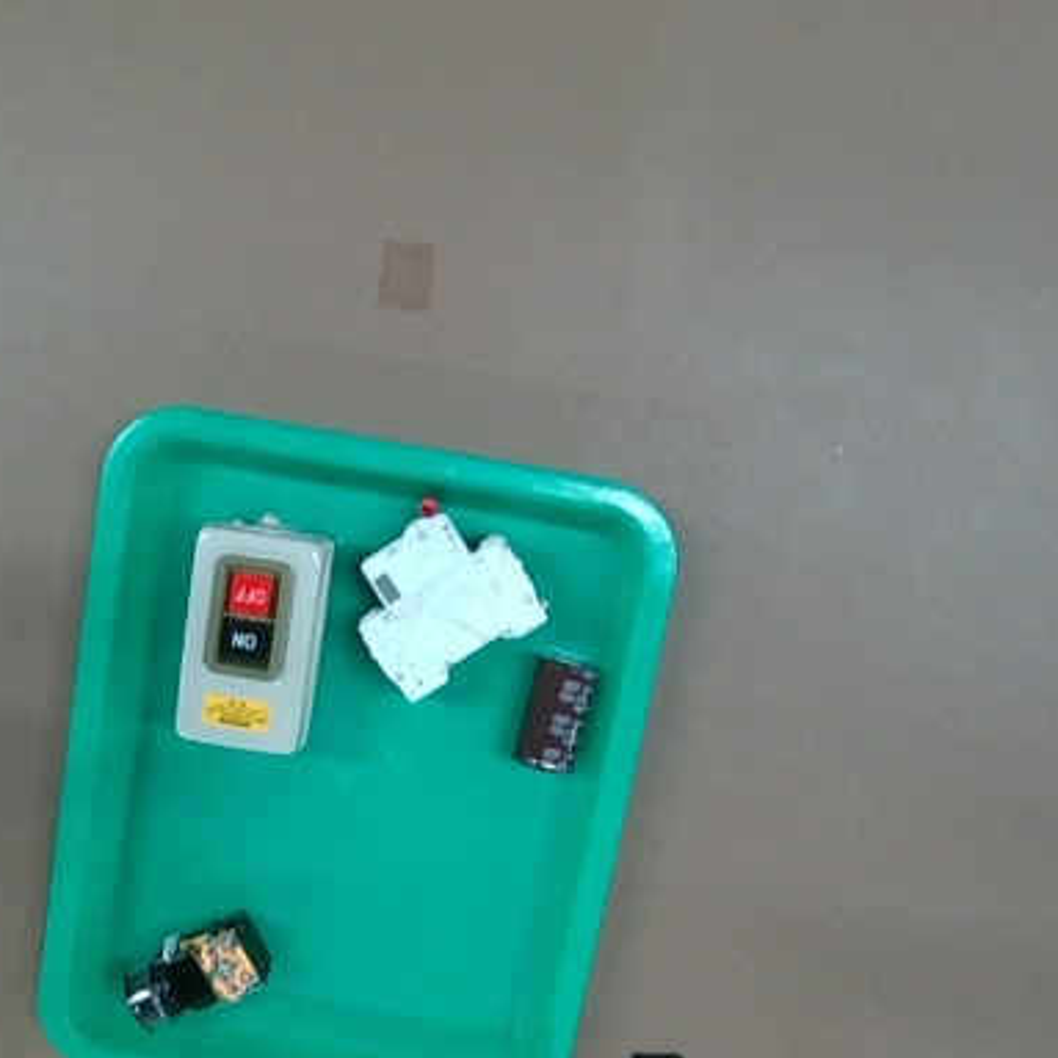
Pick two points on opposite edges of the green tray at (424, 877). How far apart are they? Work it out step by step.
Actual size ≈ 26.1 cm
Opposite edges: (72, 725), (621, 828)
Apparent size = √((621 − 72)² + (828 − 725)²) = 559 px
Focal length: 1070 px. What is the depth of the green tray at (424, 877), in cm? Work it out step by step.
Distance = focal length × actual size ÷ apparent size = 1070 × 26.1 ÷ 559 = 50.0 cm
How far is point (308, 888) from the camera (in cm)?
54.0
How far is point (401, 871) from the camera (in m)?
0.54
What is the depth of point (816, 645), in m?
0.50
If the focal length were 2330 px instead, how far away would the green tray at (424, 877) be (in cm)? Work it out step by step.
Distance = focal length × actual size ÷ apparent size = 2330 × 26.1 ÷ 559 = 108.8 cm
